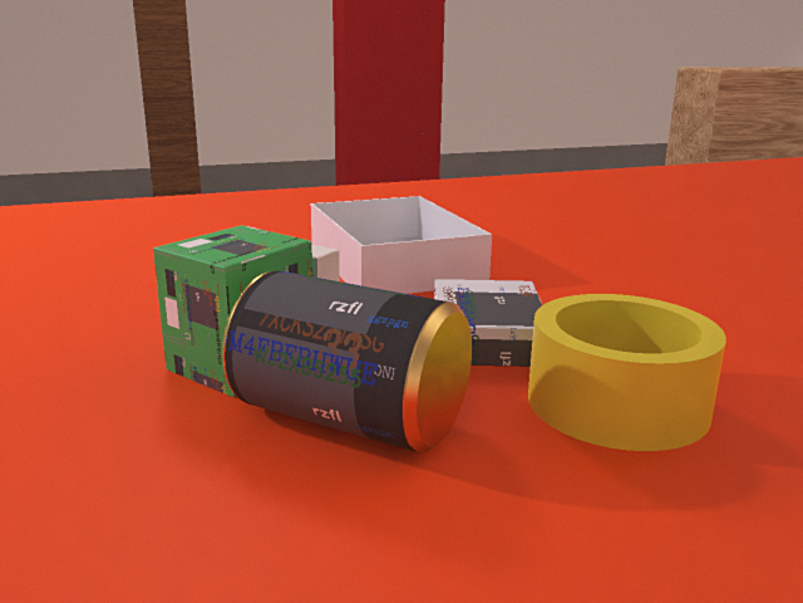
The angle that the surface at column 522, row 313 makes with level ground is 0 deg.
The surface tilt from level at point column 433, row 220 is 90 deg.
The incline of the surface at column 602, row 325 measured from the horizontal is 90 deg.
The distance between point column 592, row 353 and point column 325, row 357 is 130 millimetres.
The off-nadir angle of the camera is 70 deg.
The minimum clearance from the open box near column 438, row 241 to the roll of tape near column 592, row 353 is 161 millimetres.
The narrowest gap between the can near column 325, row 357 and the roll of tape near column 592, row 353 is 37 millimetres.
